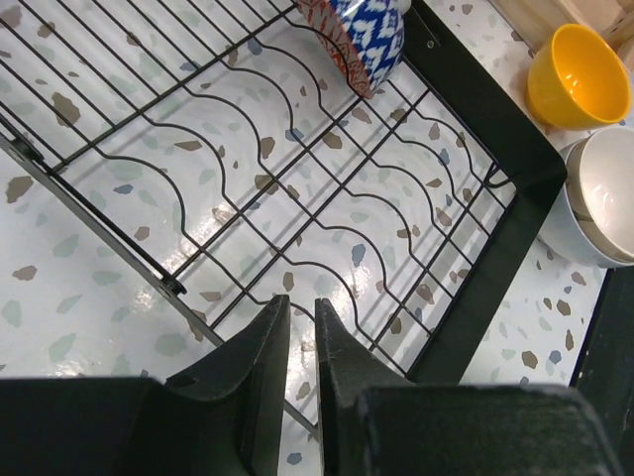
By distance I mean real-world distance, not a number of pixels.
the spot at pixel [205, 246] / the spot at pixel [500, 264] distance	213 mm.
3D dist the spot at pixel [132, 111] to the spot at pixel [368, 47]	165 mm.
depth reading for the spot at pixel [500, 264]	286 mm.
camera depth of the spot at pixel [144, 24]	282 mm.
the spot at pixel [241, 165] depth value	284 mm.
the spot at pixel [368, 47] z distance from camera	239 mm.
